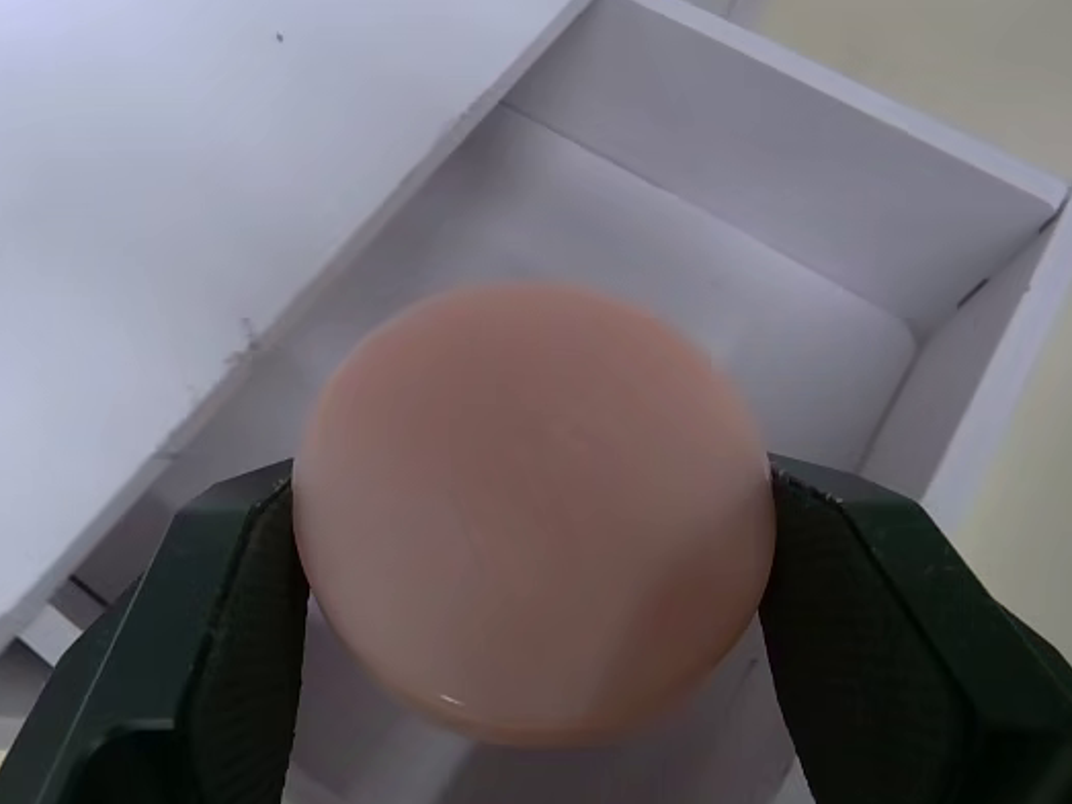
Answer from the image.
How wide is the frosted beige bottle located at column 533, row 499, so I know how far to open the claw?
To fit around the frosted beige bottle located at column 533, row 499, the fingers should spread 1.9 inches.
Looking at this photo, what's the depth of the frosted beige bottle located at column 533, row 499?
In this image, the depth of the frosted beige bottle located at column 533, row 499 is roughly 3.2 inches.
